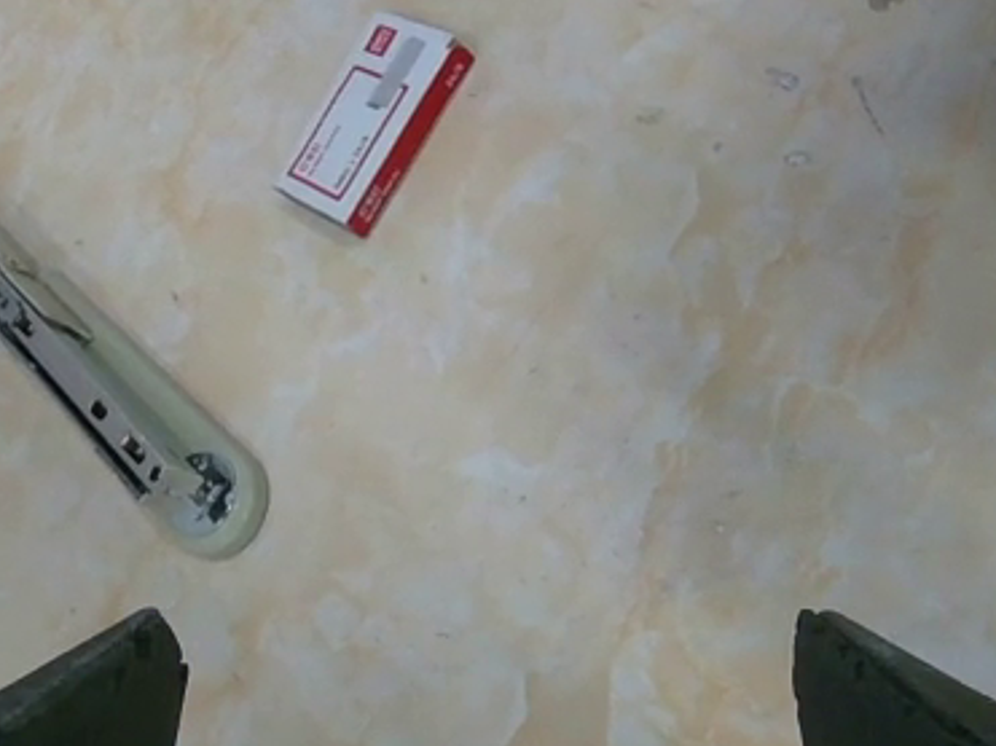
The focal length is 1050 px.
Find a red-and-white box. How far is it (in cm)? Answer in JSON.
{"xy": [404, 71], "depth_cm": 33.2}
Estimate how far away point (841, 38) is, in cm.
28.3
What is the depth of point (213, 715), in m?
0.330
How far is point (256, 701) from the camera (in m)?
0.324
